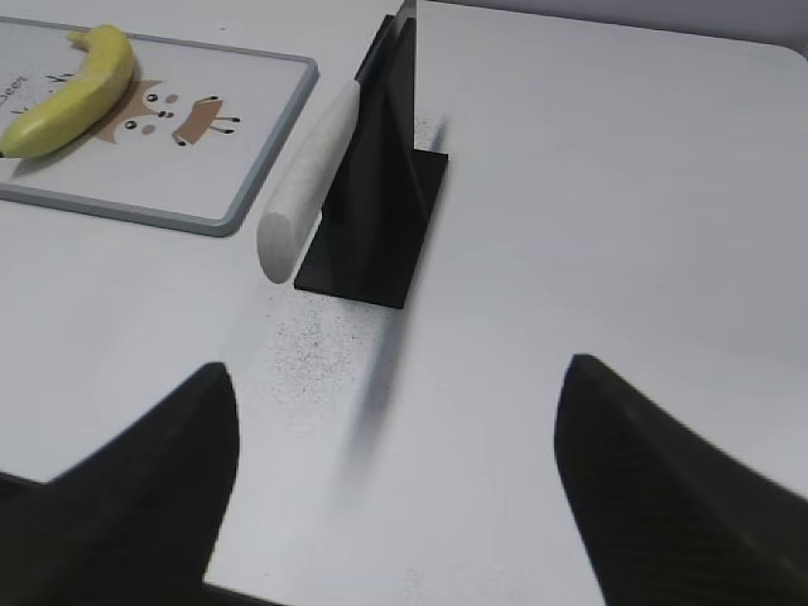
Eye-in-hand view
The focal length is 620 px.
i need the depth for the speckled off-white handle
a. 26.4 cm
b. 252.1 cm
c. 56.1 cm
d. 118.9 cm
-> a
Checking alignment with the speckled off-white handle: does the arm go left or right?
a. left
b. right
-> a
